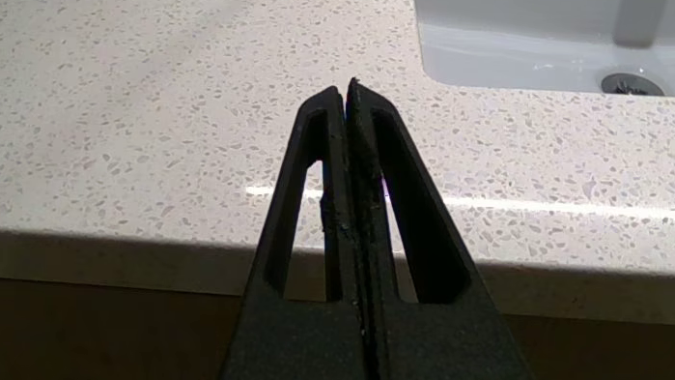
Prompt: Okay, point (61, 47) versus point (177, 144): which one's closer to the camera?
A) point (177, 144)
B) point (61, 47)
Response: A

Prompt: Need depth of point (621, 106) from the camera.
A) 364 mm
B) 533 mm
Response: A

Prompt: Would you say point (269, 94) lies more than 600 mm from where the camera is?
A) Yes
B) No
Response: B

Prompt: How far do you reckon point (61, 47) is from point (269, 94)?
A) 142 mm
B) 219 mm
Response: A

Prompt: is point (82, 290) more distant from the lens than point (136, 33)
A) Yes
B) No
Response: B

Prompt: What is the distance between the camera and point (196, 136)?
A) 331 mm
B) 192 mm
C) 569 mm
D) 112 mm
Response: A

